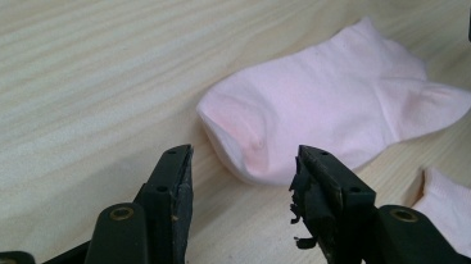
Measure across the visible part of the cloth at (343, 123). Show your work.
Actual size ≈ 8.0 cm
Edge pixels: (311, 48), (361, 164)
Size in pixels = √((361 − 311)² + (164 − 48)²) = 126 px
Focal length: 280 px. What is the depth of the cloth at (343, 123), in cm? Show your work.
Distance from the camera = focal length × actual size / size in pixels = 280 × 8.0 / 126 = 17.8 cm
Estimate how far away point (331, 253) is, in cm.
7.7
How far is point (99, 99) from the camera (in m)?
0.132
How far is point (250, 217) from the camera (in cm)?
13.8
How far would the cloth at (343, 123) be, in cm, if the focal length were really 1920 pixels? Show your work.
Distance from the camera = focal length × actual size / size in pixels = 1920 × 8.0 / 126 = 121.9 cm
